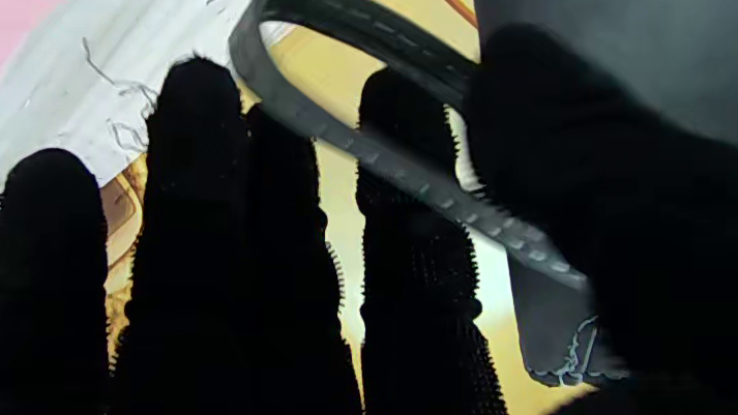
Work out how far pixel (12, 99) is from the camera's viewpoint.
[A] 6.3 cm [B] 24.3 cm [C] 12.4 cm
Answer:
B
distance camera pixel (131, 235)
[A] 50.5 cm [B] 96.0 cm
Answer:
A
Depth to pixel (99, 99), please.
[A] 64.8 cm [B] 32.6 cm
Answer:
B
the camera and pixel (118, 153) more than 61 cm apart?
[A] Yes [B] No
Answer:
B
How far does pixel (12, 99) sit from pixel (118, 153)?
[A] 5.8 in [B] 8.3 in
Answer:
B
